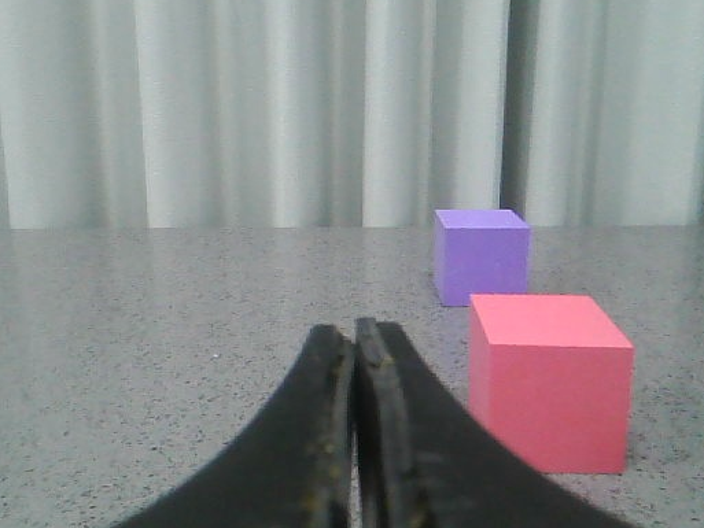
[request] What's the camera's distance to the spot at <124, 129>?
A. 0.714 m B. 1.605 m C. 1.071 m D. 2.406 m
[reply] A. 0.714 m
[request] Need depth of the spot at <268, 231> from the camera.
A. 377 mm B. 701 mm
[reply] B. 701 mm
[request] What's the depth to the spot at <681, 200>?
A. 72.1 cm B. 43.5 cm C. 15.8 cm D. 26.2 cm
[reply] A. 72.1 cm
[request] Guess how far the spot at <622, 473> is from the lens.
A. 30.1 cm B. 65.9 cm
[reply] A. 30.1 cm
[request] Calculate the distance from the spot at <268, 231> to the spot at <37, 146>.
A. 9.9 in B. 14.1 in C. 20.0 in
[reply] A. 9.9 in
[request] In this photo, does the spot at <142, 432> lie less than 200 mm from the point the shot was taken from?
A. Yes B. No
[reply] B. No
